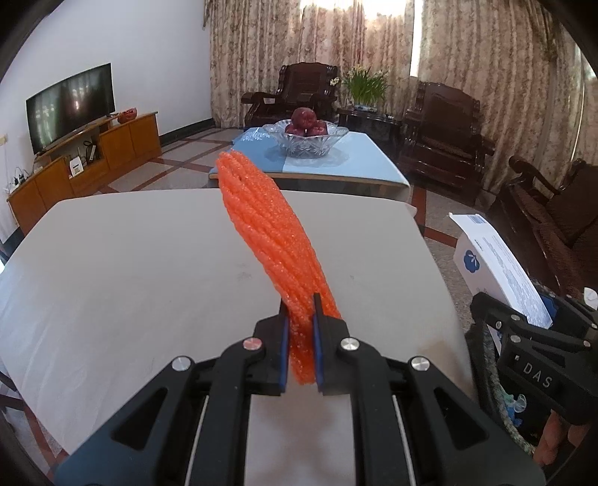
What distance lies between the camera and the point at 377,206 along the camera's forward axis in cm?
47.1

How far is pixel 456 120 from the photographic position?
1680 mm

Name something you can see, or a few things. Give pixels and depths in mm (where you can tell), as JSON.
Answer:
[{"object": "white table", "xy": [131, 262], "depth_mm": 322}, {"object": "glass fruit bowl", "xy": [307, 138]}, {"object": "blue-topped table", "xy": [336, 165], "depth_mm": 646}, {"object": "TV", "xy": [69, 107]}, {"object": "orange foam net sleeve", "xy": [267, 232]}]

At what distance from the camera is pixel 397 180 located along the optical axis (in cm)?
59.3

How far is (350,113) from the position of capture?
1.870 m

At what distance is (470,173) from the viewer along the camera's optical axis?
1.454 m

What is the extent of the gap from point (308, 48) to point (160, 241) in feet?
9.618

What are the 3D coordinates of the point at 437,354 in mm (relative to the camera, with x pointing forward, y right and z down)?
(223, 169, 135)

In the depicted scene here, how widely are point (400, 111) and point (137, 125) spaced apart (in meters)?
3.027

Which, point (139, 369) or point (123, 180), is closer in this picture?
point (139, 369)

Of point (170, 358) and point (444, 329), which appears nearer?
point (170, 358)

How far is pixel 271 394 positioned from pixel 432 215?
1.648m

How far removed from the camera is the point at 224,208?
447mm

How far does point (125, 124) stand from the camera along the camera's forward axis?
174.7cm

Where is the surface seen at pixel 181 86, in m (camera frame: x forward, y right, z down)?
(2.475, -1.785, -2.369)

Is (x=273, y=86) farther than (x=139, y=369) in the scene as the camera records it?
Yes

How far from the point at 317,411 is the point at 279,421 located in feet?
0.129

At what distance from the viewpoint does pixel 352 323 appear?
0.263m
